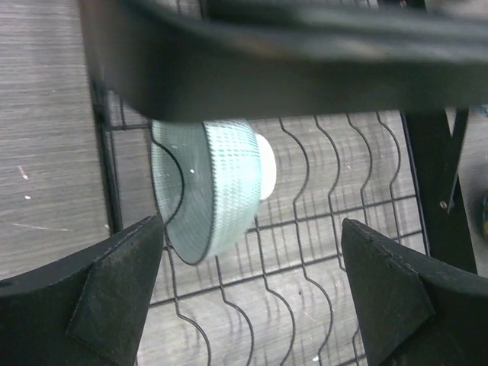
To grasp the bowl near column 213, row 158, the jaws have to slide left.
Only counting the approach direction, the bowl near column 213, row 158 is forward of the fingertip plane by 1.1 in.
